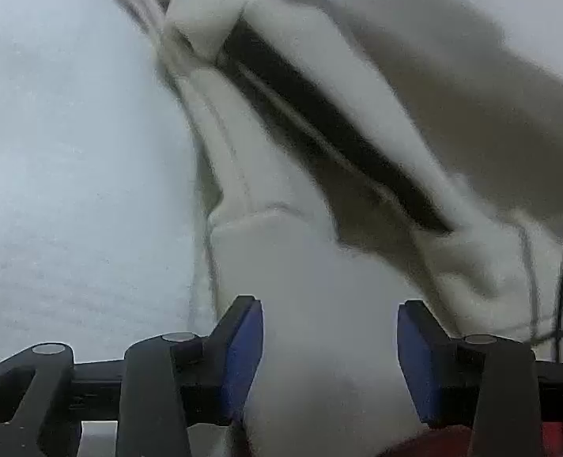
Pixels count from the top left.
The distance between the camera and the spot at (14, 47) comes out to 0.163 metres.
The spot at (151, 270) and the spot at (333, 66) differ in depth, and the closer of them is the spot at (151, 270).
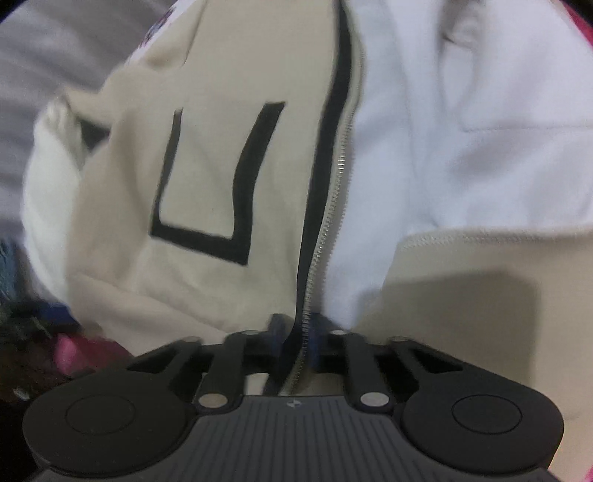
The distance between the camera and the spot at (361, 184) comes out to 0.153 metres.
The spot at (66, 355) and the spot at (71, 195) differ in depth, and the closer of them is the spot at (71, 195).
